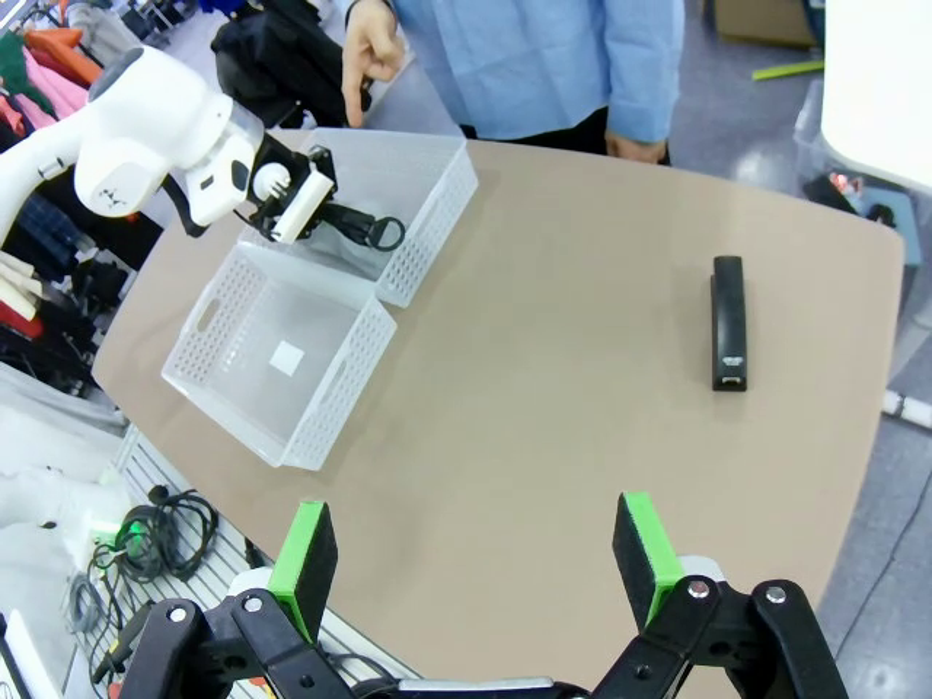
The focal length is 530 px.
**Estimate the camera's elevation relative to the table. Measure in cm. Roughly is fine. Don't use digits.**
forty-seven centimetres

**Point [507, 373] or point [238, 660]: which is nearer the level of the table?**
point [507, 373]

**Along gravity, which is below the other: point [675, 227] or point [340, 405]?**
point [675, 227]

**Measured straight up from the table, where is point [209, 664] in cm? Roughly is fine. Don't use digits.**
thirty-nine centimetres

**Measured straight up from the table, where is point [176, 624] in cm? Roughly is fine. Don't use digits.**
forty centimetres

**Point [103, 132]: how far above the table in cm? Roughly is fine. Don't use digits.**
thirty-six centimetres

